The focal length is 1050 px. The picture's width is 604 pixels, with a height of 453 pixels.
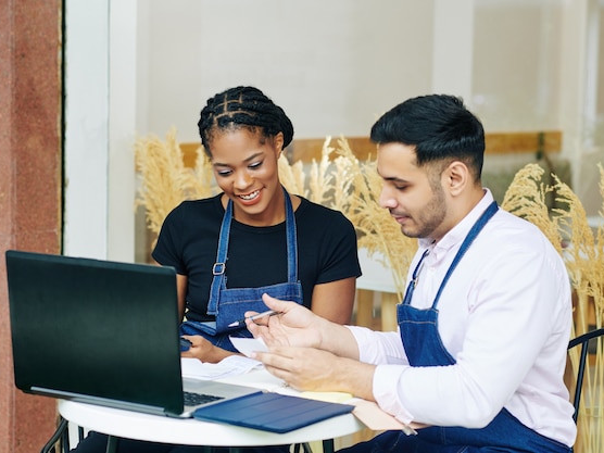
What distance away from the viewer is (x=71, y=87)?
13.6ft

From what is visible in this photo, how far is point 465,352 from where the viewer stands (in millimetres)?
2084

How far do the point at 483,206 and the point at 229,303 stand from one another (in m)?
0.93

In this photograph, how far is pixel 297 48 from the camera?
13.2ft

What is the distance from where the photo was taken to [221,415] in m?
2.01

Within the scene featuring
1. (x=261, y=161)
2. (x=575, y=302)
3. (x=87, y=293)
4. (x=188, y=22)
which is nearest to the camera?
(x=87, y=293)

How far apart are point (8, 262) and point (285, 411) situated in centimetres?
63

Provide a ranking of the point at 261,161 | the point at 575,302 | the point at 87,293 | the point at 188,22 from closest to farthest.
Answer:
the point at 87,293 → the point at 261,161 → the point at 575,302 → the point at 188,22

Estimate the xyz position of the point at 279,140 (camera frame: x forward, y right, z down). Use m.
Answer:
(3.03, -0.06, -0.25)

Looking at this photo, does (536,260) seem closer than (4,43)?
Yes

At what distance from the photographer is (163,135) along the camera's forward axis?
4.30 meters

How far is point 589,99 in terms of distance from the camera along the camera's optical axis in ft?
11.5

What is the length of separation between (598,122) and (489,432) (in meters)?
1.66

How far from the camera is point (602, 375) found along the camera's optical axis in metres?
3.40

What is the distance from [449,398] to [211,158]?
1182 millimetres

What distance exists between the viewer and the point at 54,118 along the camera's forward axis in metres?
4.08

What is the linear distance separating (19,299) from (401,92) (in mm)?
2041

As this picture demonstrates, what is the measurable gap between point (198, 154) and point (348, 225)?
128 cm

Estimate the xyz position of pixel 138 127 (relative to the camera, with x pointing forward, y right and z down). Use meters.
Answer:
(4.31, -0.67, -0.40)

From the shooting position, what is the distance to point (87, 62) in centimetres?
419

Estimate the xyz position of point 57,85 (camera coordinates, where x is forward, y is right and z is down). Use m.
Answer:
(4.09, -0.95, -0.55)

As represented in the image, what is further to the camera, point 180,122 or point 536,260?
point 180,122

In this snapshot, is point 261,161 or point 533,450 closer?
point 533,450
